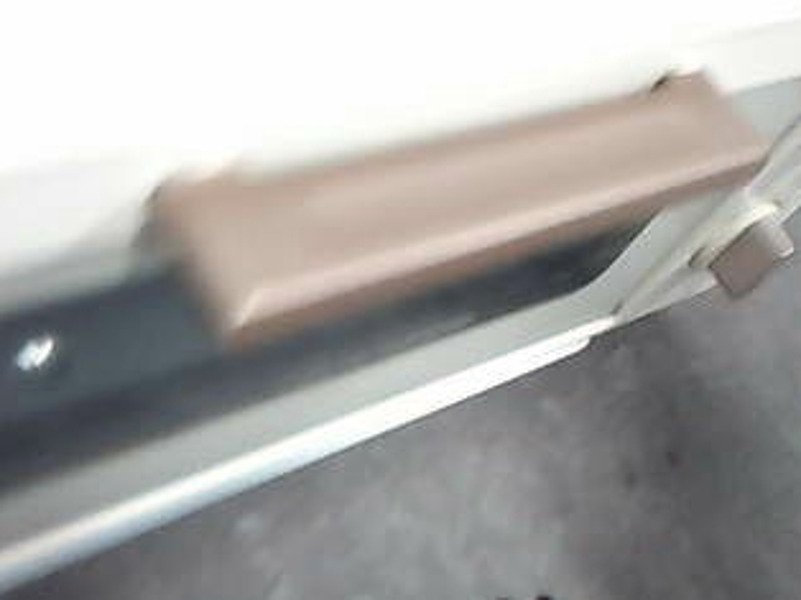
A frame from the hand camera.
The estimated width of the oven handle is 2.7 centimetres.
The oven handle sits 20.7 centimetres from the camera.
